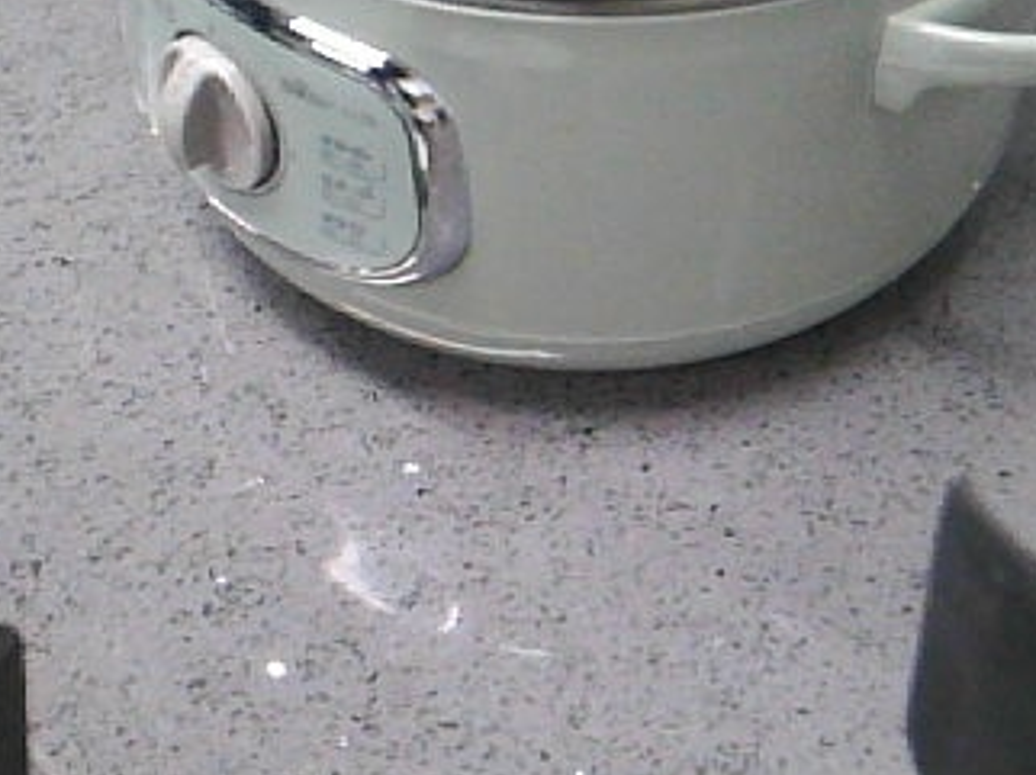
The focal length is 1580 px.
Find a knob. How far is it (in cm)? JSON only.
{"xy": [213, 120], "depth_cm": 37.3}
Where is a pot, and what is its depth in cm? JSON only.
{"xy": [513, 159], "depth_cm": 34.4}
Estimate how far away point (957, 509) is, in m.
0.111
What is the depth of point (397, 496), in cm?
39.9
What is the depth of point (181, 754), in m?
0.354
